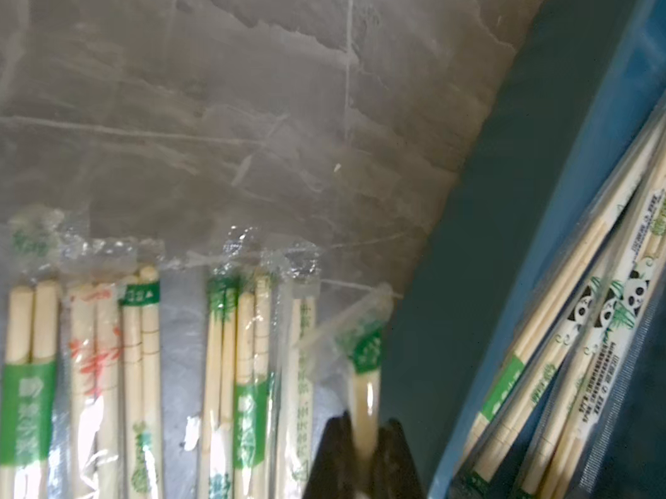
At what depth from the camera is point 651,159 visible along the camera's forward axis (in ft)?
0.651

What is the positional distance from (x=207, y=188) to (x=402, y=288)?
0.263 ft

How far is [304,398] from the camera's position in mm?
155

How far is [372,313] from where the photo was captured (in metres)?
0.164

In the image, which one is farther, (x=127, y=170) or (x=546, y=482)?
(x=546, y=482)

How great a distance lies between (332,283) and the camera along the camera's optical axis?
0.512ft

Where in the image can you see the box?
[501,241]

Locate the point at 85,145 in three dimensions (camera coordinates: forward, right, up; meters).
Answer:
(0.122, -0.070, 0.028)

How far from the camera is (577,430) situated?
0.657 ft

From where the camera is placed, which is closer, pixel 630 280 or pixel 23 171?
pixel 23 171

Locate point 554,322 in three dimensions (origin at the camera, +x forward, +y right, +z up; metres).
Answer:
(0.195, 0.103, -0.031)

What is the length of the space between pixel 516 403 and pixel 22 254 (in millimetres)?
193

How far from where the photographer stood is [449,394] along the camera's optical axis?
11.0 centimetres

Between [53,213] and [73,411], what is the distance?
0.053m

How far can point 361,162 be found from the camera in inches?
5.97

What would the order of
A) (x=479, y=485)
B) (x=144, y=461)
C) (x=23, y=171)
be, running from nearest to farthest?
(x=23, y=171) < (x=144, y=461) < (x=479, y=485)

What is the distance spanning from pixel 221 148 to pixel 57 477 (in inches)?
4.05

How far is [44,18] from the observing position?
0.113 meters
